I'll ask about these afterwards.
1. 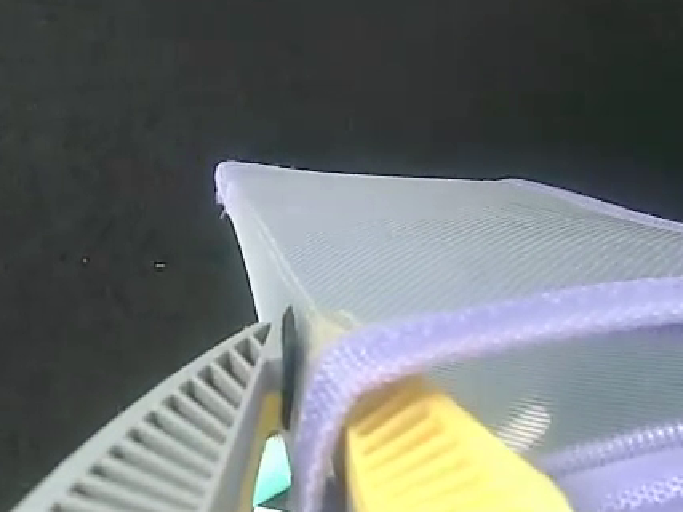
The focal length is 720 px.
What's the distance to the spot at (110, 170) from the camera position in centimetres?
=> 32.7 cm
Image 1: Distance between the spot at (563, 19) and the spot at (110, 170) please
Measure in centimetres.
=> 21.5 cm
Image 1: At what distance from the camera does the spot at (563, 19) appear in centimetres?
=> 32.0 cm
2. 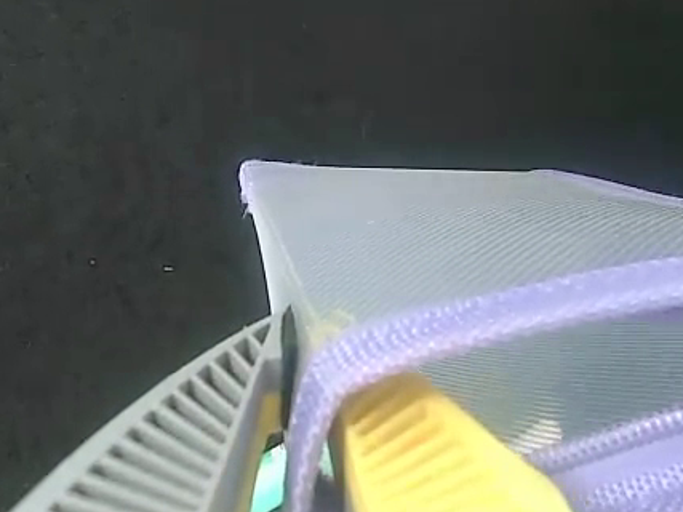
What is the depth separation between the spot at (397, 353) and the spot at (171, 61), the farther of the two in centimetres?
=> 21.6 cm
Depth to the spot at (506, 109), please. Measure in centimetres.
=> 31.5 cm
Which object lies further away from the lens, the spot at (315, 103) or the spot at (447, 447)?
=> The spot at (315, 103)
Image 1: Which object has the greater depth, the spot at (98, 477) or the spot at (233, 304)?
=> The spot at (233, 304)
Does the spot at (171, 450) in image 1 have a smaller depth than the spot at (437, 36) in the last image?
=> Yes
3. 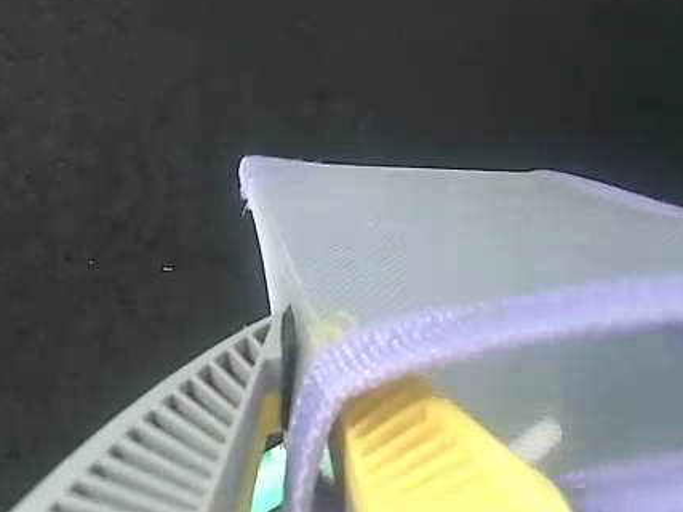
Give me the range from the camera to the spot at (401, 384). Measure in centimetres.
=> 11.1 cm
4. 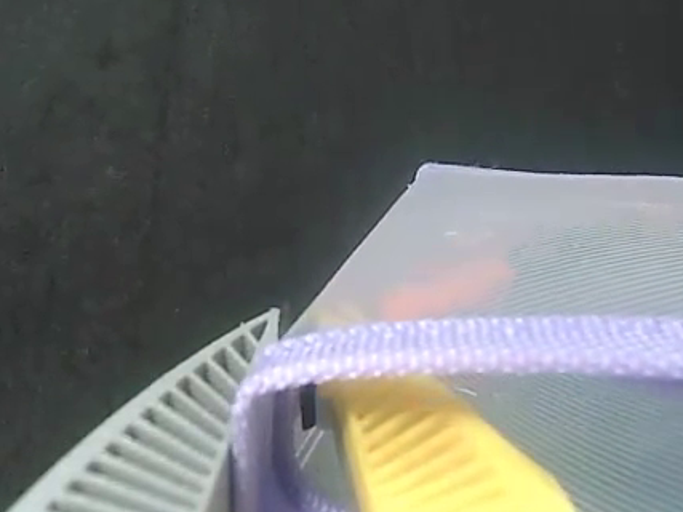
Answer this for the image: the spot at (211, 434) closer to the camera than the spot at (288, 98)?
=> Yes
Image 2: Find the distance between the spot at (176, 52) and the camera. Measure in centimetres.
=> 32.2 cm
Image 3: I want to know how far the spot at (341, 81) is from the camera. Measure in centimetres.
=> 31.9 cm
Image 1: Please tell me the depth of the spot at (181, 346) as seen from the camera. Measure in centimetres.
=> 31.5 cm
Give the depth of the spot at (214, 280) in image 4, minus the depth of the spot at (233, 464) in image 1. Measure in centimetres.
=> 19.4 cm
